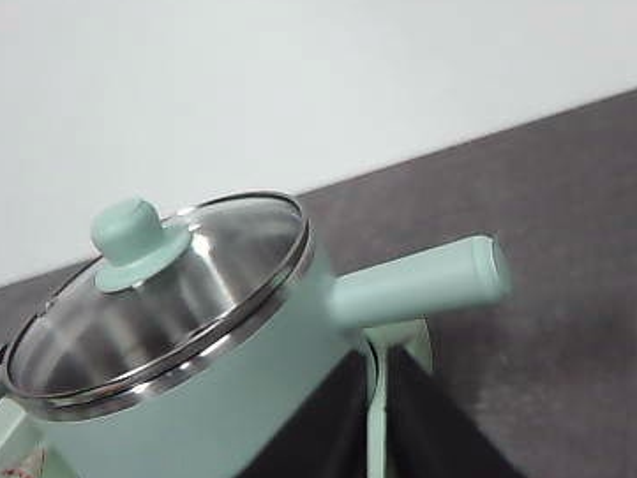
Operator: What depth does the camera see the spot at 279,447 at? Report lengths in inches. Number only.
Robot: 3.6
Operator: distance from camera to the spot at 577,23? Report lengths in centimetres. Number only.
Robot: 68.8
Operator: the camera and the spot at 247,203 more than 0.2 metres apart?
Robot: yes
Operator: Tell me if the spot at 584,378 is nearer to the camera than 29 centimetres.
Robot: no
